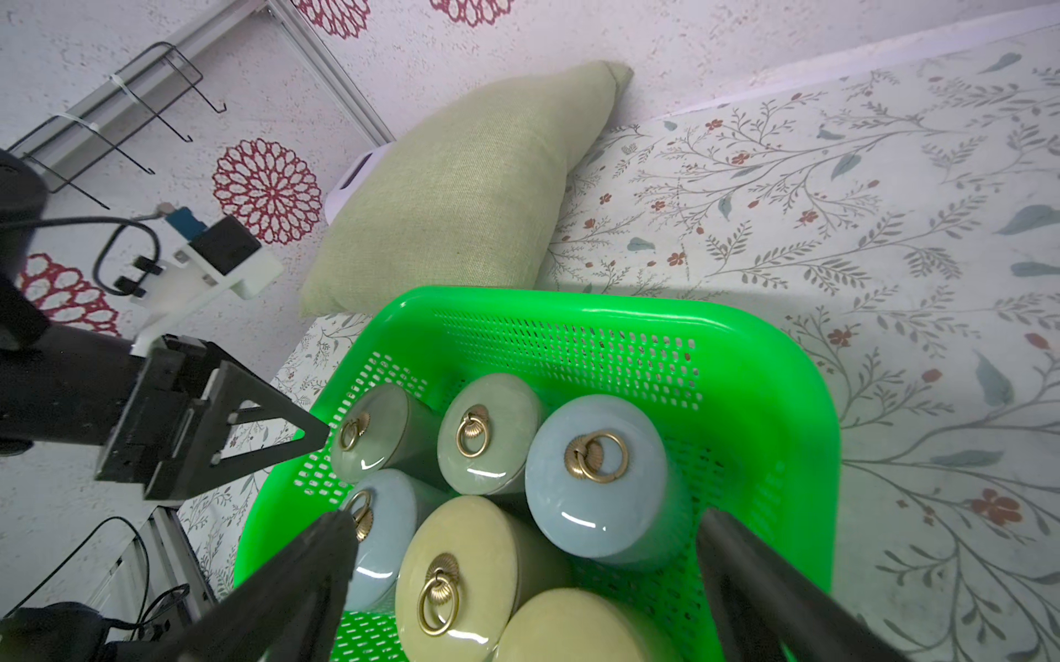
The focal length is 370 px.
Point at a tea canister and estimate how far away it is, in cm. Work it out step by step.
Pixel: (609, 500)
Opposite edges: (539, 526), (666, 455)
Size in pixels = sqrt((666 - 539)^2 + (526 - 455)^2) = 145 px
Real size: about 7.4 cm
Depth = focal length * real size / size in pixels = 370 * 7.4 / 145 = 18.9 cm
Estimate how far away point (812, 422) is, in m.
0.160
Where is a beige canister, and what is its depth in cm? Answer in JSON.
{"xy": [572, 626], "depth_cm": 16.2}
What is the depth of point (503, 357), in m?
0.358
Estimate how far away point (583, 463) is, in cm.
18.8
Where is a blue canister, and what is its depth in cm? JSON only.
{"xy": [392, 502], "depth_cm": 24.9}
